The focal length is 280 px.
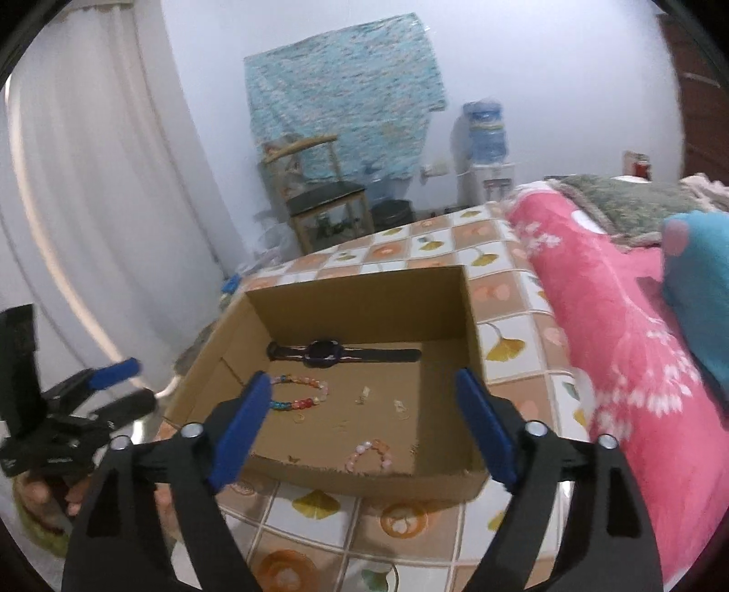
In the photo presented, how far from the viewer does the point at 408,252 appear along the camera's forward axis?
1.854 ft

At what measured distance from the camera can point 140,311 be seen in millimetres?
1062

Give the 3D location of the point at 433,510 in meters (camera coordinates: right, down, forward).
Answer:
(0.066, 0.190, 0.198)

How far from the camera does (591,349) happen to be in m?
0.257

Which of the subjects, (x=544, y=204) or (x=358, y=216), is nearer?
(x=544, y=204)

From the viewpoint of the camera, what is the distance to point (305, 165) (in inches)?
67.49

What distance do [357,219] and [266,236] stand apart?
1.963ft

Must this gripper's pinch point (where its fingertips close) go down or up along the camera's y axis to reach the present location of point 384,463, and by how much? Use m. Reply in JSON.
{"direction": "down", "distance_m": 0.126}

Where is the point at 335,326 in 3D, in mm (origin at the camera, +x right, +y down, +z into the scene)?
(-35, 34, 380)

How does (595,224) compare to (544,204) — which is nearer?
(595,224)

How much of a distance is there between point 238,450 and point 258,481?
255 mm

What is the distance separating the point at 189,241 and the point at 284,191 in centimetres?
67.4

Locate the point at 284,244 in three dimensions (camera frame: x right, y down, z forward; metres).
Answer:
(-0.465, -0.344, 1.629)

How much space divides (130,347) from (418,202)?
1920mm

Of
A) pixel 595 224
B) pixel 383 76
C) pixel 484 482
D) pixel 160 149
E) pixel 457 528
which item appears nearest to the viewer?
pixel 484 482

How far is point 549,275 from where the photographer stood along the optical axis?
38.4 cm

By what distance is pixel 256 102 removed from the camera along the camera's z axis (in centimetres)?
146.7

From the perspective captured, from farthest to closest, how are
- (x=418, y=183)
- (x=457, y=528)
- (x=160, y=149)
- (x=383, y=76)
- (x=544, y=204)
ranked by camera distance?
(x=418, y=183)
(x=383, y=76)
(x=160, y=149)
(x=544, y=204)
(x=457, y=528)

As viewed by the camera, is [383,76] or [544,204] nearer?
[544,204]

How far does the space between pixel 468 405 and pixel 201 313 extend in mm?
1690

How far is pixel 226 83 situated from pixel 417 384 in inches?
79.25

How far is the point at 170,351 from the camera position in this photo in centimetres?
122.4

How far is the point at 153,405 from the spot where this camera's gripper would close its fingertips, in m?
0.137

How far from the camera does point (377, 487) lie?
0.173 metres

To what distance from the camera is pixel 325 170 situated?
1.743 metres

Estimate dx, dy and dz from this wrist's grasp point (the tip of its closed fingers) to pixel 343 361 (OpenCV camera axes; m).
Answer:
(-0.025, 0.043, 0.241)

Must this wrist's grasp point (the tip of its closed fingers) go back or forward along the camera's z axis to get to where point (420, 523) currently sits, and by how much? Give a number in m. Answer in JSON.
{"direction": "forward", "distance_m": 0.061}
